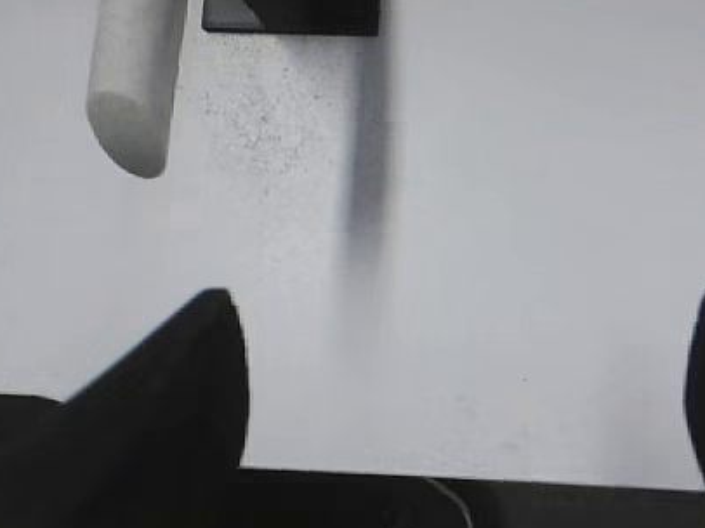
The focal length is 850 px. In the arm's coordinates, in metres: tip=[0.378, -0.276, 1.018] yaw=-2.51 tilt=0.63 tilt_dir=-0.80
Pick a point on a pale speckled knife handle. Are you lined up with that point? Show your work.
Pale speckled knife handle: pixel (141, 14)
Going straight down, the gripper lands at: (521, 343)
Error right in the image: about -0.094 m
Error up in the image: about 0.088 m
Image right, in the arm's axes = (cos(yaw), sin(yaw)) = (cos(-2.51), sin(-2.51)) = (-0.807, -0.590)
Image up, in the arm's axes = (-sin(yaw), cos(yaw)) = (0.590, -0.807)
Move = error right * image right + error up * image up = -0.094 * (-0.807, -0.590) + 0.088 * (0.590, -0.807) = (0.128, -0.016) m
New position = tip + move = (0.378, -0.276) + (0.128, -0.016) = (0.506, -0.292) m
Length of the move = sqrt(0.128^2 + (-0.016)^2) = 0.129 m
Lined up (within 0.02 m)? 0.129 >= 0.02, so no
